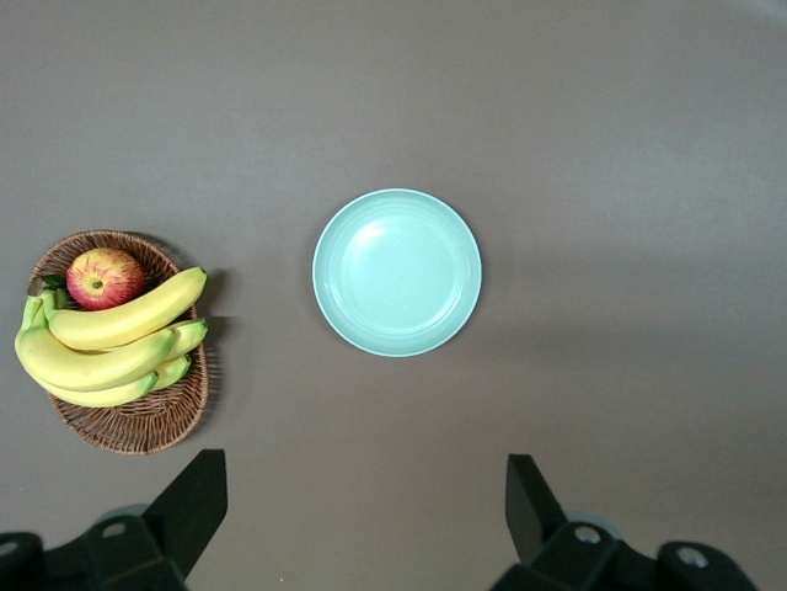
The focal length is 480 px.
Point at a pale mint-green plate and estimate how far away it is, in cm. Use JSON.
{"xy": [397, 259], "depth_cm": 57.8}
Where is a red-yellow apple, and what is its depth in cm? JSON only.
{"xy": [105, 277], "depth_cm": 51.9}
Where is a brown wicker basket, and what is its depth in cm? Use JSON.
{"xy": [151, 424], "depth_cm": 61.2}
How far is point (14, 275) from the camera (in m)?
0.592
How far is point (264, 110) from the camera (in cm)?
55.5
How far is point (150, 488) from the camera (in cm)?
64.0
